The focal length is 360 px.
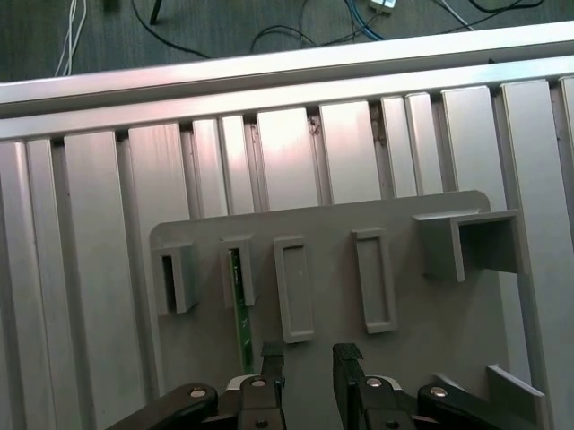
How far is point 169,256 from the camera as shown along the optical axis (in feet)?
0.63

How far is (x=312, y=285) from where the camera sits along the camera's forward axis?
0.680ft

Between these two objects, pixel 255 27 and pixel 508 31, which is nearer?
pixel 508 31

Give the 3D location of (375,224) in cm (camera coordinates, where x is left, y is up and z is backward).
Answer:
(-5.3, -0.2, -21.1)

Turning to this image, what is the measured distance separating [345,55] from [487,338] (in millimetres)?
194

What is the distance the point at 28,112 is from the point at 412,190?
244 millimetres

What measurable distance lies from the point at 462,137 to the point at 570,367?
160 millimetres

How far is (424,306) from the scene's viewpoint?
211 mm

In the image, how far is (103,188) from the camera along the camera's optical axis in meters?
0.22

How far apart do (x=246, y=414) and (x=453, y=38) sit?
244 millimetres

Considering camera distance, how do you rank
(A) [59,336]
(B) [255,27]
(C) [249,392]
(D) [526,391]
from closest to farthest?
(C) [249,392] → (D) [526,391] → (A) [59,336] → (B) [255,27]

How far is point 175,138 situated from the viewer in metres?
0.22

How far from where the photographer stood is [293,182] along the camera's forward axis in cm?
22.0

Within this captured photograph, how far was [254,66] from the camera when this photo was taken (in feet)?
0.72

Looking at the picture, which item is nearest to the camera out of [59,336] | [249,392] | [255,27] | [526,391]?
[249,392]

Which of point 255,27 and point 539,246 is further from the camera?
point 255,27

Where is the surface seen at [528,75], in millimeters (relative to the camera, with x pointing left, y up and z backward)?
(-157, 94, -227)

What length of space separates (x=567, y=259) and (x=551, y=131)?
0.272ft

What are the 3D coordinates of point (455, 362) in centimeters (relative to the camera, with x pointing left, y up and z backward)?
(-10.1, -8.5, -21.1)

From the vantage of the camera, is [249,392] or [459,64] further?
[459,64]

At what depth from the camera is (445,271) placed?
0.18m

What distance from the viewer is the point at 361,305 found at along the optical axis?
20.5 centimetres

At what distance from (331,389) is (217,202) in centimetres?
13.0
